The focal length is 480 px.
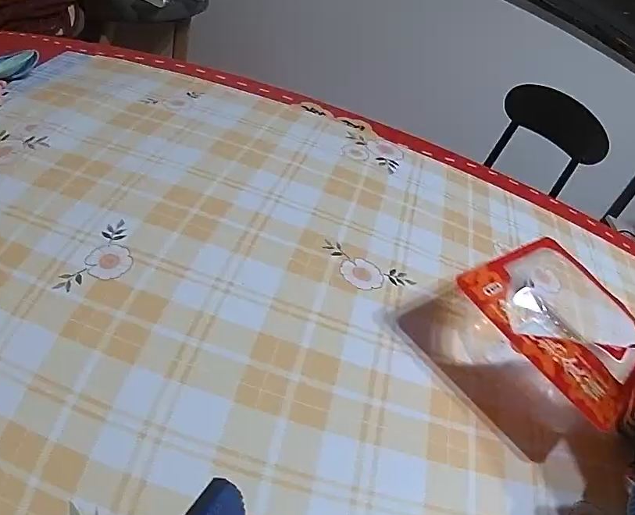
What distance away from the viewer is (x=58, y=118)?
1.275 ft

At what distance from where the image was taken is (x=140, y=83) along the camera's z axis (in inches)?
18.42

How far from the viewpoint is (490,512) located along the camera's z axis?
0.213m

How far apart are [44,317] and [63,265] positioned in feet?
0.132

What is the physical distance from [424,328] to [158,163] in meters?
0.242

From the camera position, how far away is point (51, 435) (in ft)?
0.632

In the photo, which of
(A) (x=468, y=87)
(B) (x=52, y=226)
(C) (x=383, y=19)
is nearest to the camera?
(B) (x=52, y=226)

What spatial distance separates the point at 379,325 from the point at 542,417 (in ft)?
0.398

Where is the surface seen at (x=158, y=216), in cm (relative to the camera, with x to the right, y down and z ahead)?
(-11.1, -3.1, 32.2)

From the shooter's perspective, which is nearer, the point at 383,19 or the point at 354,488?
the point at 354,488

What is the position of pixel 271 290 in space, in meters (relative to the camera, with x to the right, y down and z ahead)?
(-0.028, 0.020, 0.297)

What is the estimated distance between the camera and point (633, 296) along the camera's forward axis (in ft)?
1.392

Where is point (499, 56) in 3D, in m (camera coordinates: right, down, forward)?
(0.438, -0.550, 1.131)

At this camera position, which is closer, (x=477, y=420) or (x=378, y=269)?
(x=477, y=420)

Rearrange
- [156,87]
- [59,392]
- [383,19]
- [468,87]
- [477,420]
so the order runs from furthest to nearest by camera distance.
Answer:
1. [468,87]
2. [383,19]
3. [156,87]
4. [477,420]
5. [59,392]

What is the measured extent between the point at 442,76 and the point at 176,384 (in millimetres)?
1165

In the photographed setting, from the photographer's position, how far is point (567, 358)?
0.816ft

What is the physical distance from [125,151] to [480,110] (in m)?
1.095

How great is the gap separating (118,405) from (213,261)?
11.5 cm

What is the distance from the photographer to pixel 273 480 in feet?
0.674

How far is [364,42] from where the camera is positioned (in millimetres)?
1155

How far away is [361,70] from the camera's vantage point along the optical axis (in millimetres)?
1204

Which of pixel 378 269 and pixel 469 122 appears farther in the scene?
pixel 469 122
